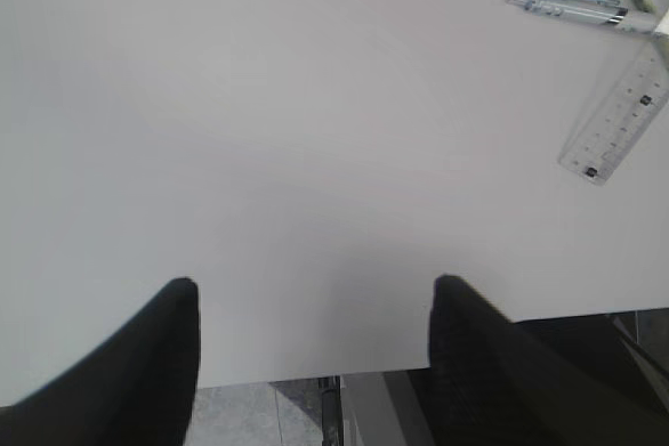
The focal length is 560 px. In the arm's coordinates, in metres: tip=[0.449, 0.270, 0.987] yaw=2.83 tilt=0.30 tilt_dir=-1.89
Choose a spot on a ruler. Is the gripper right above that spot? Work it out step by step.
Ruler: pixel (621, 119)
Spot straight below the gripper: (309, 196)
Error right in the picture ≈ 0.183 m
Error up in the picture ≈ 0.048 m
Picture right, in the arm's axes = (cos(yaw), sin(yaw)) = (cos(2.83), sin(2.83)) = (-0.952, 0.307)
Picture up, in the arm's axes = (-sin(yaw), cos(yaw)) = (-0.307, -0.952)
Move = error right * picture right + error up * picture up = 0.183 * (-0.952, 0.307) + 0.048 * (-0.307, -0.952) = (-0.189, 0.010) m
Target = tip + move = (0.449, 0.270) + (-0.189, 0.010) = (0.260, 0.280) m
Distance to move = sqrt((-0.189)^2 + 0.010^2) = 0.189 m
Lined up (within 0.02 m)? 0.189 >= 0.02, so no
